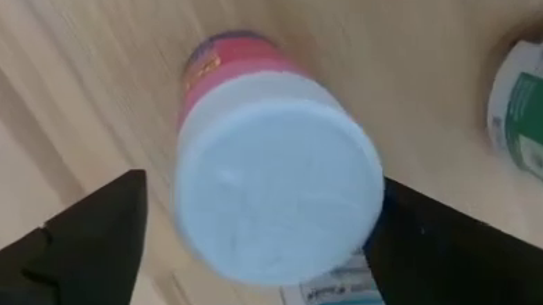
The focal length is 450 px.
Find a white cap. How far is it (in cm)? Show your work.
Position in the image: (279, 183)
Edge pixels: (279, 72), (279, 284)
Span in the image = 284 − 72 = 212 px
Real span ≈ 4.0 cm
Depth = focal length × real span ÷ span in the image = 450 × 4.0 ÷ 212 = 8.5 cm
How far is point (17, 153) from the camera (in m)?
0.208
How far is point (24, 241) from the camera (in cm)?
6.9
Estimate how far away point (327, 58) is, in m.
0.156
